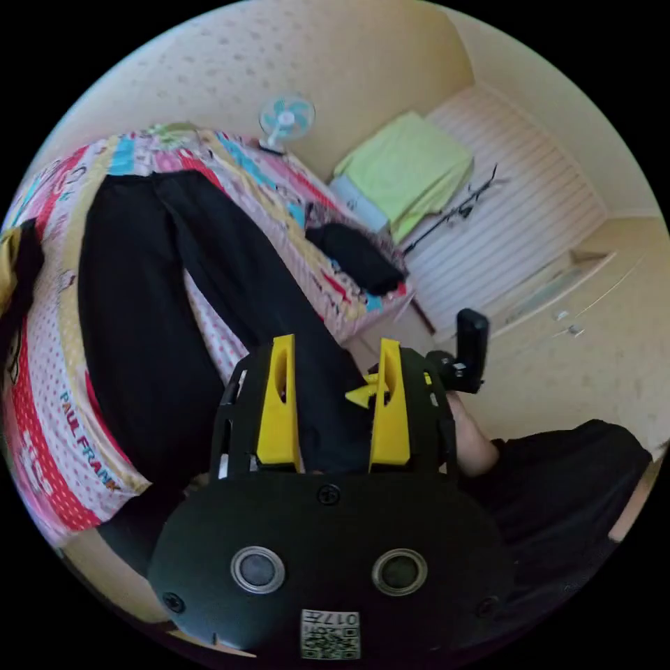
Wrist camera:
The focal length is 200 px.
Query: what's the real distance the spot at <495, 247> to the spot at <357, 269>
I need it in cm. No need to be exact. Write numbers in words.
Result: One hundred eighty-five centimetres
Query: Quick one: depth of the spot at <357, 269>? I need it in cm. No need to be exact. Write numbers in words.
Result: Sixty-seven centimetres
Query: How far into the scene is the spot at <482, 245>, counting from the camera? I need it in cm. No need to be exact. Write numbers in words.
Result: One hundred fifty-three centimetres
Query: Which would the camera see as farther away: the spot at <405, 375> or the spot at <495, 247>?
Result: The spot at <495, 247>
